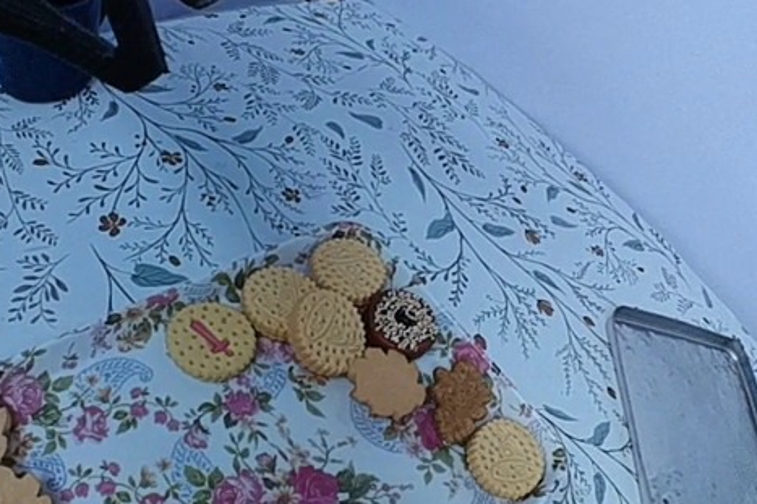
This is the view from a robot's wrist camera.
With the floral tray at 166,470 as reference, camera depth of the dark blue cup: farther.
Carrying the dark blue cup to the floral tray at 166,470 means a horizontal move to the right in the frame.
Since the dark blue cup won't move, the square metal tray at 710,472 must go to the left in the image to meet it.
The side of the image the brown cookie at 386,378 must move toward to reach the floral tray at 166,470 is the left.
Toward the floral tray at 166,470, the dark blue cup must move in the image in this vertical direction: down.
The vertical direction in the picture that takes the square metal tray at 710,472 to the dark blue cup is up.
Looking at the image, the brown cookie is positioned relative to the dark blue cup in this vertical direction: down.
